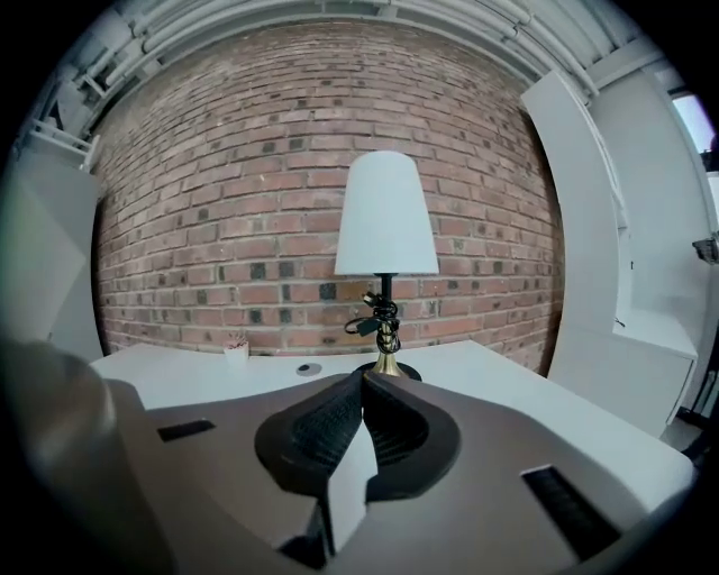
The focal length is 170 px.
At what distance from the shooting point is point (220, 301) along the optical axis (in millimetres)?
394

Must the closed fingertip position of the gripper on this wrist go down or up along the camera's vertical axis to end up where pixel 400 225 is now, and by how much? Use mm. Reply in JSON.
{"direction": "up", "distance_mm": 127}

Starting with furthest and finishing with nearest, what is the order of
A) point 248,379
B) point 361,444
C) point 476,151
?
point 476,151 → point 248,379 → point 361,444

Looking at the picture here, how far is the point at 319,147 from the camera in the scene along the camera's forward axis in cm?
38.6

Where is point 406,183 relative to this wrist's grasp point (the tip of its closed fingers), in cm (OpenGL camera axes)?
(6.6, 18.9, -9.1)

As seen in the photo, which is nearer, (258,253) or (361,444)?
(361,444)

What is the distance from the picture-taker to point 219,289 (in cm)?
39.1

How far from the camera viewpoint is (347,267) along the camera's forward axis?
21.2cm

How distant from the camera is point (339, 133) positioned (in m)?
0.387

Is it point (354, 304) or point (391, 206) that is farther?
point (354, 304)

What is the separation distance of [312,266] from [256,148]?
40.0cm

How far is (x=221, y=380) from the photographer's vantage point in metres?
0.289

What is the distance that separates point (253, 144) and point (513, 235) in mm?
909

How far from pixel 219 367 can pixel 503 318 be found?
2.912 ft

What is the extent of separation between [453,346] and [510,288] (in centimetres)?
31.6

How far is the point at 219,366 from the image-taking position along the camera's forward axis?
339 mm

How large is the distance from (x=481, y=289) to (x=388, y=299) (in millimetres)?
397

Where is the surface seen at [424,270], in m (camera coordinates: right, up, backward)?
(0.076, 0.021, -0.195)

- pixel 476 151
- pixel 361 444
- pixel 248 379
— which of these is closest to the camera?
pixel 361 444

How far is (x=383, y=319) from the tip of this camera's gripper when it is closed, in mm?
168

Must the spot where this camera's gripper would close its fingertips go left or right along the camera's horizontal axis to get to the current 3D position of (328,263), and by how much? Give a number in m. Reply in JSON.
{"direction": "left", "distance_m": 0.074}

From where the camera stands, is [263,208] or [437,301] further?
[437,301]

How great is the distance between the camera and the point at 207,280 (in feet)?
1.262

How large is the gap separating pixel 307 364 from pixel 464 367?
373mm

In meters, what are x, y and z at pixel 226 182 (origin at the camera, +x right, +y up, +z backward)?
(-0.387, 0.302, -0.365)

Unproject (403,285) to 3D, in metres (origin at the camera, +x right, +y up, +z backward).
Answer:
(0.114, 0.004, -0.443)

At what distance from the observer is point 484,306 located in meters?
0.479
